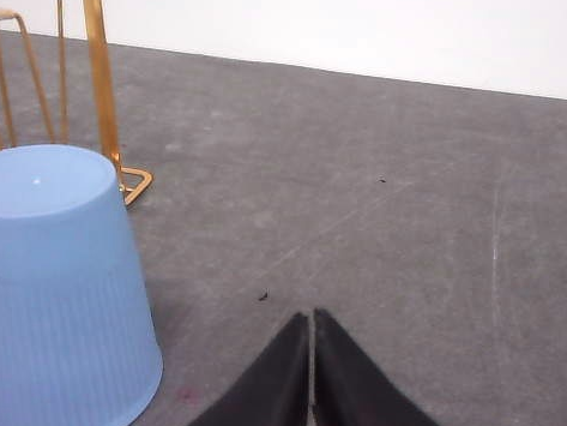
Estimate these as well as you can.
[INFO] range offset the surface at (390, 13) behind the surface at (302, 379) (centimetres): 54.7
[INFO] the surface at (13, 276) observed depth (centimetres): 19.5
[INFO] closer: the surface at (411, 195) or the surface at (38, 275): surface at (38, 275)
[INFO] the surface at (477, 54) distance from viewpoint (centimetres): 64.8
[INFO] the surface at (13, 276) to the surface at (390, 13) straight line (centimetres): 56.5
